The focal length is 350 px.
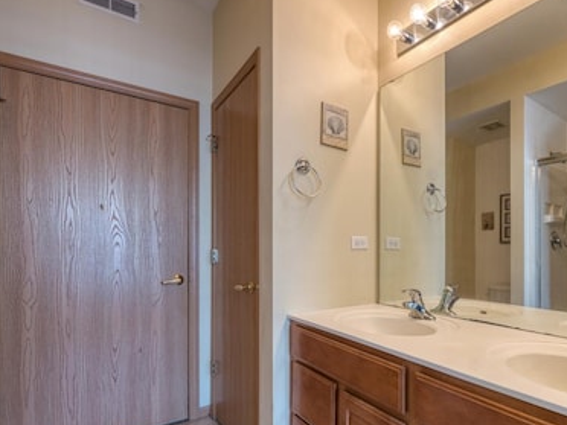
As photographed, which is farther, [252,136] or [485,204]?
[252,136]

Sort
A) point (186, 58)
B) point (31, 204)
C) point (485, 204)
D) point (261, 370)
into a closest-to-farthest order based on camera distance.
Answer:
point (485, 204), point (261, 370), point (31, 204), point (186, 58)

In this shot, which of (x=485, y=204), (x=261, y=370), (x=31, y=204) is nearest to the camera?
(x=485, y=204)

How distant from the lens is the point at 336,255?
1804 mm

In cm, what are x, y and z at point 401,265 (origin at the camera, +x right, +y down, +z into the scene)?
(66, 30, 183)

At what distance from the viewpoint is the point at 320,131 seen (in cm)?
184

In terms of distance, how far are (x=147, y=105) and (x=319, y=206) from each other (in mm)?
1373

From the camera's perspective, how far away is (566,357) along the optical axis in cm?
83

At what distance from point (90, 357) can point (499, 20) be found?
2694 millimetres

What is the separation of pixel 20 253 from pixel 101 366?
0.74m

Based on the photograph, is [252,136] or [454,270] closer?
[454,270]

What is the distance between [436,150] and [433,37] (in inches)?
21.4

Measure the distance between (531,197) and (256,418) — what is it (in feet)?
5.42

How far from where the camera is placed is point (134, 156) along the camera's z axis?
2456 mm

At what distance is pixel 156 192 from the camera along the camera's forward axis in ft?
8.12

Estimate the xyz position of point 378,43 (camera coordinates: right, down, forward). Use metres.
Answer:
(0.58, -0.96, 2.09)

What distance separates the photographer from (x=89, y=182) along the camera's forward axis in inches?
92.3

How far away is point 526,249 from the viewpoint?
1218 millimetres

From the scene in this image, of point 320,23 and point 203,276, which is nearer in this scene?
point 320,23

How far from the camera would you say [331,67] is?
6.30 feet

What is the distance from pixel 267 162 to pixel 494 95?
1056 mm

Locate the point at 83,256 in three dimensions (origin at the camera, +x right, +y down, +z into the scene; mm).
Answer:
(-1073, 278, 2296)

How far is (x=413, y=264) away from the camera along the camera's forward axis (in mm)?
1784
